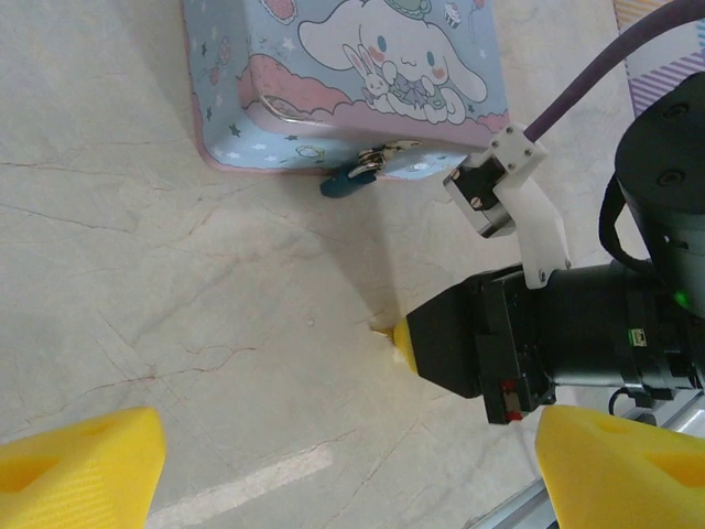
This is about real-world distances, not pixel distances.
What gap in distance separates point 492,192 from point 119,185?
0.179 meters

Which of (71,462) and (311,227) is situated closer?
(71,462)

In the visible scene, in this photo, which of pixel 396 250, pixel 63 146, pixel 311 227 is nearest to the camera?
pixel 63 146

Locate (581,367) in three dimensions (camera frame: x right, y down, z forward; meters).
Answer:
(0.104, 0.045, 0.190)

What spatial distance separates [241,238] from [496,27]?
35.5 cm

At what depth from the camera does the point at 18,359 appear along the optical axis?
6.60 inches

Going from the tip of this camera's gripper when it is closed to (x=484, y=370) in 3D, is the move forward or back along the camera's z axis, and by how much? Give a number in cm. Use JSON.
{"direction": "forward", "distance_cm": 10.5}

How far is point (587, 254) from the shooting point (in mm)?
468

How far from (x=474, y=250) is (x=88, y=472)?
0.319 meters

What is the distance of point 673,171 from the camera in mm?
120

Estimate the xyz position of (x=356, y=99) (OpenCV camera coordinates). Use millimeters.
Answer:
(5, -74, 193)

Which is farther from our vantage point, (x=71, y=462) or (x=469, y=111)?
(x=469, y=111)

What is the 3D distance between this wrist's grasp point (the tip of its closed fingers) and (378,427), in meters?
0.187

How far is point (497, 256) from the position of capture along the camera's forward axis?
36.7cm

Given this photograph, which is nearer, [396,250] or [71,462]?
[71,462]

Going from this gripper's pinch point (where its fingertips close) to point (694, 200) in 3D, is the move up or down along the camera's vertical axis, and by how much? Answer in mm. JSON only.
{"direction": "up", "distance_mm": 52}

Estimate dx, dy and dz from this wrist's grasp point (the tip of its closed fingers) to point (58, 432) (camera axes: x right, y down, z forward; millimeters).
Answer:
(-52, -5, -16)

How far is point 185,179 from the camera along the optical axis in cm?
21.8

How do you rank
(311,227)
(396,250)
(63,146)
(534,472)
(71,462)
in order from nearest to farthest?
1. (71,462)
2. (63,146)
3. (311,227)
4. (396,250)
5. (534,472)

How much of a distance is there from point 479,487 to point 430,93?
274 mm

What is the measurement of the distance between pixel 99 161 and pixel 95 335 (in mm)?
78

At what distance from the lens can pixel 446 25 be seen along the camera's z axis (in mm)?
241

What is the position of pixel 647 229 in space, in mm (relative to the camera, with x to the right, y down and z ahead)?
(90, -11, 128)

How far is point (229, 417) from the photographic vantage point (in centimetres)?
21.4

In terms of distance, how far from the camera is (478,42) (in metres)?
0.258

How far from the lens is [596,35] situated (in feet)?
1.885

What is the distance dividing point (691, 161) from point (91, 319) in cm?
22.1
